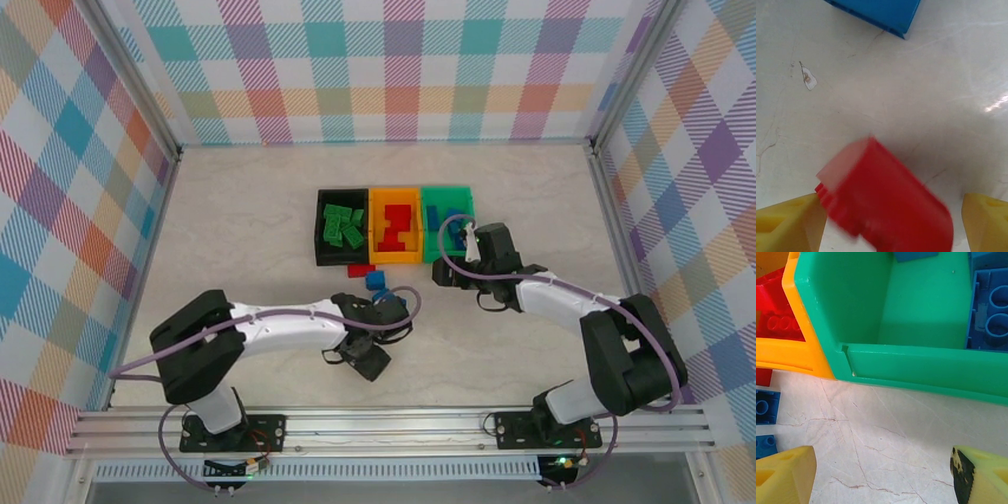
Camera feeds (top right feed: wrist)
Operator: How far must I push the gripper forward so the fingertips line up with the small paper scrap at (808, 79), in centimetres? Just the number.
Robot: 1.8
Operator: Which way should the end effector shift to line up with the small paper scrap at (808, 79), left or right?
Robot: left
